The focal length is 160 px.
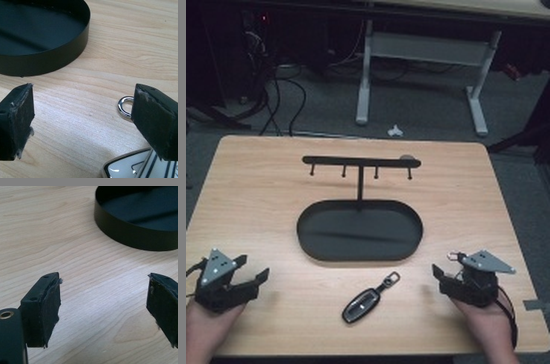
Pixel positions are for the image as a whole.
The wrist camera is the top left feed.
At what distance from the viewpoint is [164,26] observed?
246mm

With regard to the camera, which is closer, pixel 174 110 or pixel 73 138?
pixel 174 110

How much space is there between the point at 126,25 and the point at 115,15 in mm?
32

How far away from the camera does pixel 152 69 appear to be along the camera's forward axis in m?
0.189

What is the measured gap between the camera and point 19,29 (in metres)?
0.212

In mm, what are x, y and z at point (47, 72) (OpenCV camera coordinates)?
(-45, -18, 170)

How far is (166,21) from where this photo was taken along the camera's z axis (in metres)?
0.255

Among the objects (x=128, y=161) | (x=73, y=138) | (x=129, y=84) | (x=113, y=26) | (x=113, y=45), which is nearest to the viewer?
(x=128, y=161)

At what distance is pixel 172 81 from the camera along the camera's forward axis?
0.180 meters

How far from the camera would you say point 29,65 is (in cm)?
15.4

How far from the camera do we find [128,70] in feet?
0.607

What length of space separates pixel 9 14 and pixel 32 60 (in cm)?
13.9

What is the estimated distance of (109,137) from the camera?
13.5 cm

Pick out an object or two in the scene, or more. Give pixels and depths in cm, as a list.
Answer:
- white key fob (139, 167): 10.9 cm

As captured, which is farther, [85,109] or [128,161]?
[85,109]

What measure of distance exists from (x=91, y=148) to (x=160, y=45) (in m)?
0.163

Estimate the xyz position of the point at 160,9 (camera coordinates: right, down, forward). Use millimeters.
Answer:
(117, -132, 280)

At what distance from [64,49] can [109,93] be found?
0.063 m
